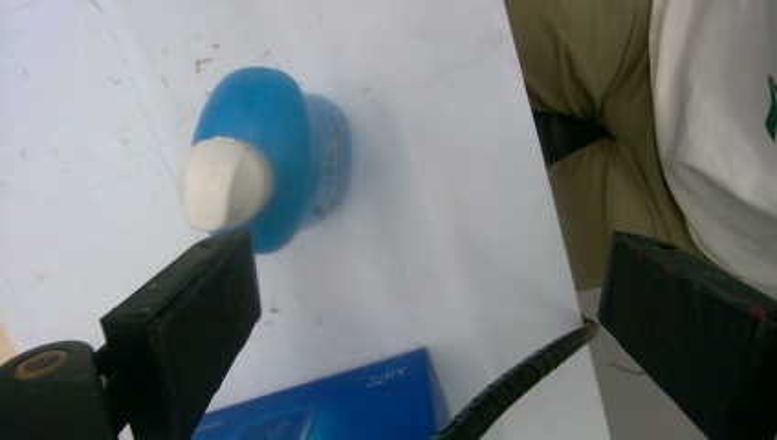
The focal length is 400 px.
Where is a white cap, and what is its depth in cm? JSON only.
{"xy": [226, 184], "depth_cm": 13.2}
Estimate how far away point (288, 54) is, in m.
0.314
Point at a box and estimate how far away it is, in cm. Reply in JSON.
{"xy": [349, 404], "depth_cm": 30.3}
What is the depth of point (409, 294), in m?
0.347
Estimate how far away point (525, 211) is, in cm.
33.3
